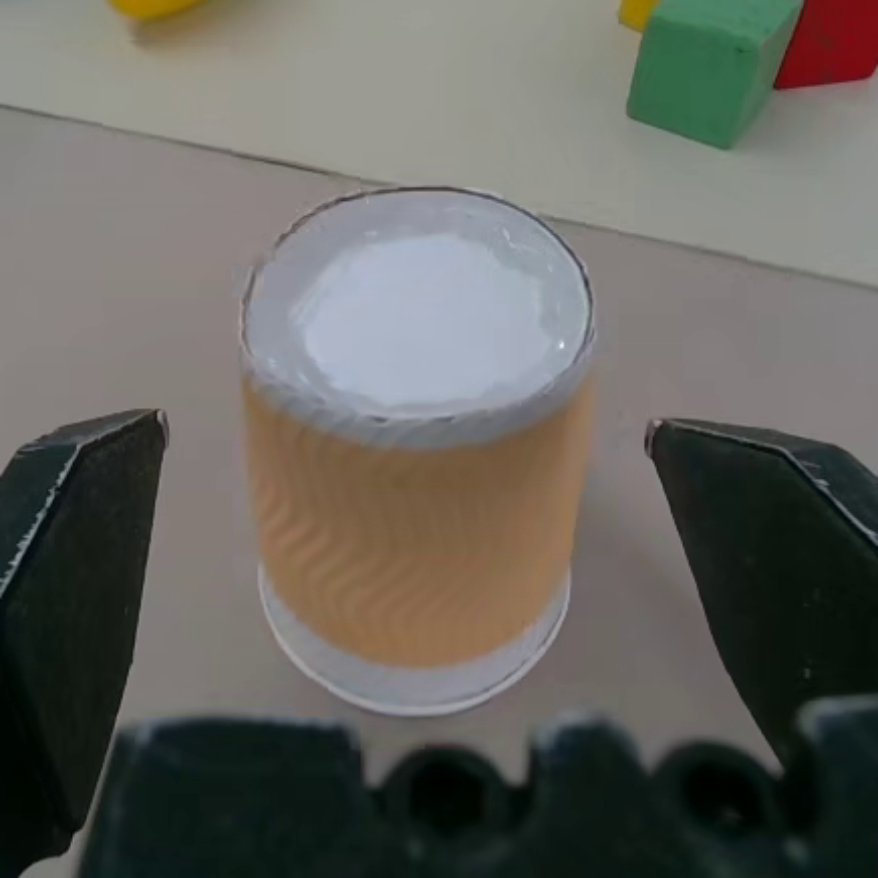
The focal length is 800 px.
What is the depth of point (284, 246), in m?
0.139
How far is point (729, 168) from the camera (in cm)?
30.0
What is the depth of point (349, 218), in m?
0.143
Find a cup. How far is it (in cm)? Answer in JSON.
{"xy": [417, 448], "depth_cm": 11.9}
